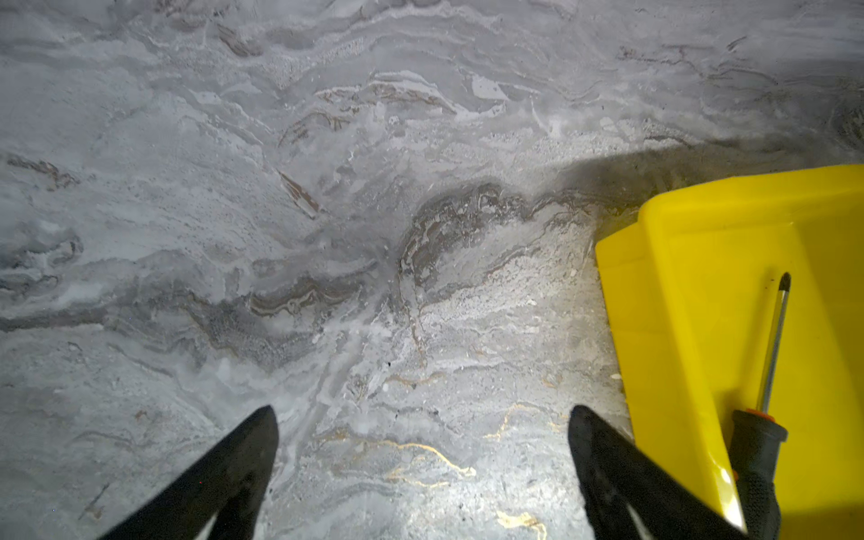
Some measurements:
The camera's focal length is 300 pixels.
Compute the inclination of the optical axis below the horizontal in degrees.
80°
